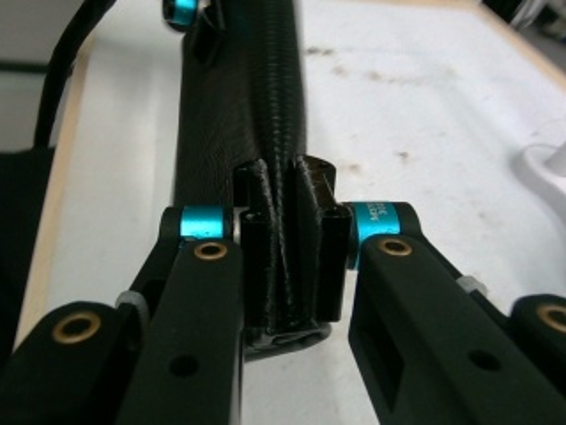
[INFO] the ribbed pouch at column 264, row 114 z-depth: 0.108 m
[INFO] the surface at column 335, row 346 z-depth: 0.208 m
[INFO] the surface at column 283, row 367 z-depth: 0.195 m
